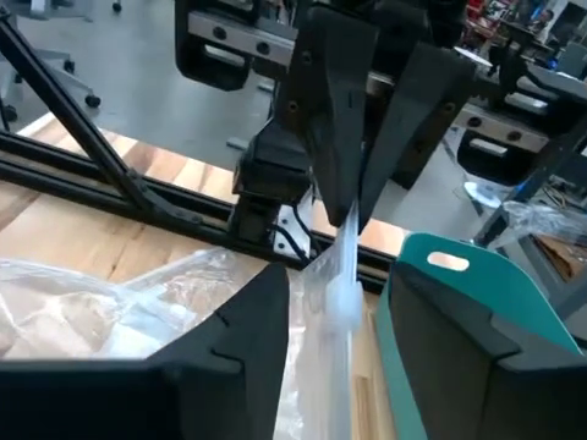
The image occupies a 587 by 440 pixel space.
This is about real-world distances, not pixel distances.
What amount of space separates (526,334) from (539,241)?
71.21 inches

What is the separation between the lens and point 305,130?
176 mm

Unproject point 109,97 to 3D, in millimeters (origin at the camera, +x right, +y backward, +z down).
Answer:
(-1069, -2316, -714)

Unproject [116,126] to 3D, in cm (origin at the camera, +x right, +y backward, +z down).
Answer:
(-92.7, -209.5, -49.1)

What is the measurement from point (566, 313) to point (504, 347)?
1.670m

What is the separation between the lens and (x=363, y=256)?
0.599 metres

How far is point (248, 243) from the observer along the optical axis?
53.1 cm

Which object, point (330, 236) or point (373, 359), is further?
point (330, 236)

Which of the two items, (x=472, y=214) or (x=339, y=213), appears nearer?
(x=339, y=213)

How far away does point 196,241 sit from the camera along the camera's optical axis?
52.9cm

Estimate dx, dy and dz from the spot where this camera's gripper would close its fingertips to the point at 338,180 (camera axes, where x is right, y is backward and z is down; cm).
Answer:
(0.3, -2.7, -3.2)

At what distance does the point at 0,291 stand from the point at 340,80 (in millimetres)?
335

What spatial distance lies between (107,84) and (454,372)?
2.771 metres

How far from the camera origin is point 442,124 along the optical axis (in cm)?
17.4

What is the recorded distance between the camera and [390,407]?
1.405ft

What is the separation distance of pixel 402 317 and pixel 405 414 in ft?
1.144

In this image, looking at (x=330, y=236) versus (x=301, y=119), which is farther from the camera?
(x=330, y=236)

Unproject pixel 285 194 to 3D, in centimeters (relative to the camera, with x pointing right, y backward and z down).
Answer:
(-0.9, -47.8, -3.0)

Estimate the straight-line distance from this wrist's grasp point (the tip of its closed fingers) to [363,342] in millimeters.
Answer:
409

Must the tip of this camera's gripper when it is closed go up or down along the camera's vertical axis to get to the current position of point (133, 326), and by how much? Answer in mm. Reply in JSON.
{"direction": "down", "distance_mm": 70}

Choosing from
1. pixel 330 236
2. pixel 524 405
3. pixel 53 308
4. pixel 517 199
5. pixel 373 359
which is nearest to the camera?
pixel 524 405

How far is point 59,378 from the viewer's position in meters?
0.035

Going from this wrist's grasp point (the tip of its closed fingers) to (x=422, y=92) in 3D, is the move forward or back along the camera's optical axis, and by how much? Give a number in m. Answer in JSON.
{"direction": "forward", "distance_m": 0.050}

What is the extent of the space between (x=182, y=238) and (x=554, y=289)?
1.455 metres

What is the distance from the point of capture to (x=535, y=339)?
64 millimetres

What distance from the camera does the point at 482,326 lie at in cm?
6.8

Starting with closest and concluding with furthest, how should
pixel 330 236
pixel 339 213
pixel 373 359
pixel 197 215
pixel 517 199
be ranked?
pixel 339 213
pixel 373 359
pixel 197 215
pixel 330 236
pixel 517 199
